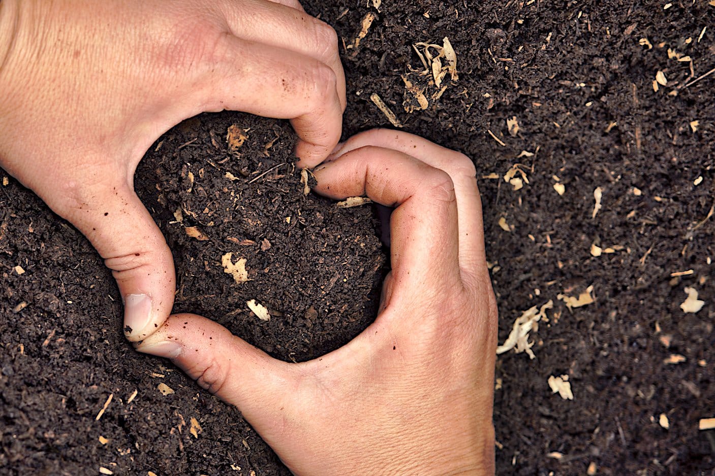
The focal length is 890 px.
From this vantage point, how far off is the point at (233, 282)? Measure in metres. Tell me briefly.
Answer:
Seen from the camera, the point at (233, 282) lies at a depth of 0.294 m.
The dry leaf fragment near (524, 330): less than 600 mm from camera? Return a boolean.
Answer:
True
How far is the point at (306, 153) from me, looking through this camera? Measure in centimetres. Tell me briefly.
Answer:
The point at (306, 153) appears at a camera distance of 29.9 cm.
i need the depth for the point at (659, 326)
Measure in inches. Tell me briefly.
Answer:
Along the camera's viewing axis, the point at (659, 326) is 14.1 in out.
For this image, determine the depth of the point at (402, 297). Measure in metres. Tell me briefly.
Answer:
The point at (402, 297) has a depth from the camera of 0.300 m.
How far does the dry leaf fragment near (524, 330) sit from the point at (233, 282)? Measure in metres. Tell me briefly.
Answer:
The distance from the point at (233, 282) to the dry leaf fragment near (524, 330) is 0.127 m.
